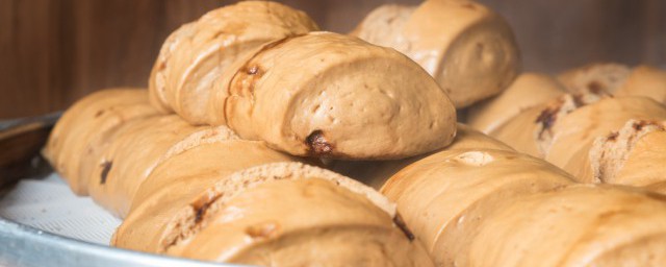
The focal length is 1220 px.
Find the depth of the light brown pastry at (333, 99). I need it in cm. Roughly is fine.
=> 38 cm
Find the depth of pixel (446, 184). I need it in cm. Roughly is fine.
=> 36 cm
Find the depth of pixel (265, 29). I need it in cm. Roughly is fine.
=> 44 cm
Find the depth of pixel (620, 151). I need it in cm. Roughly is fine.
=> 39 cm
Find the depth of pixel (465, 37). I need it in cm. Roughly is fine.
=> 50 cm
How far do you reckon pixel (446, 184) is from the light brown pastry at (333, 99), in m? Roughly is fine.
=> 0.05 m
